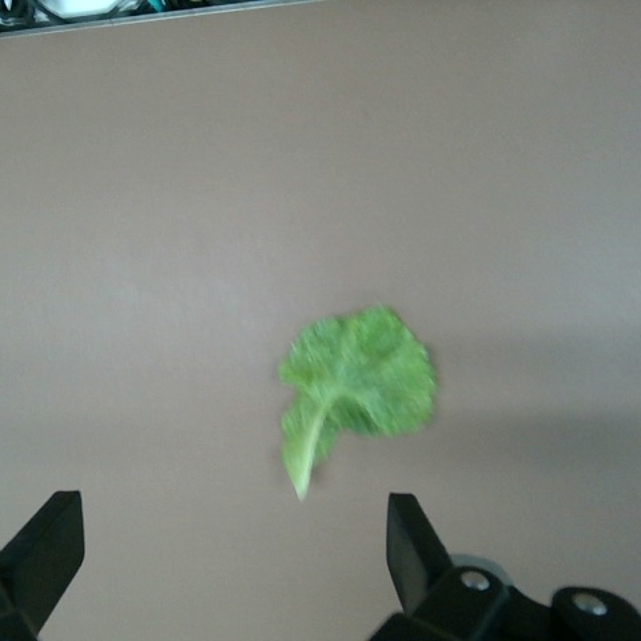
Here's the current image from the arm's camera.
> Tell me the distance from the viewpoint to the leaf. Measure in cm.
44.2 cm
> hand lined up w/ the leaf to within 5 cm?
no
